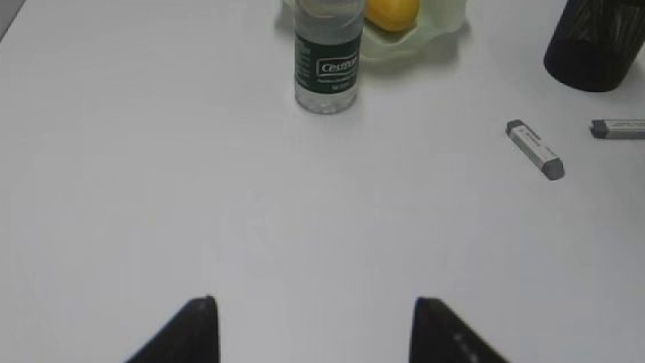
Question: Which edge of the image, right or left, is the gripper closer to than the eraser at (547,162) is?
Answer: left

Question: Suppose the photo fades out column by column, beginning on the right. Is the eraser gone before the middle of the picture?
Answer: yes

